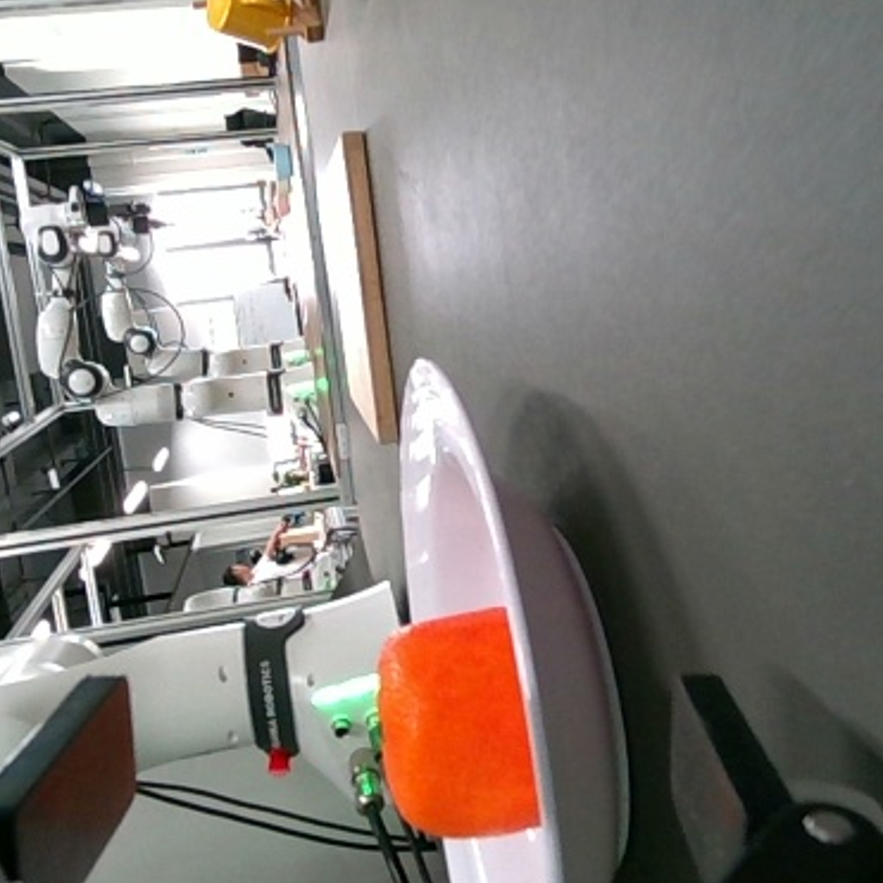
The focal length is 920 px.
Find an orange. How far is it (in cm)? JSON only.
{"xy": [453, 724], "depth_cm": 26.5}
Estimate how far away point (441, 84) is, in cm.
37.7
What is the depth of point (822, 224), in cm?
12.6
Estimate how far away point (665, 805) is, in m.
0.22
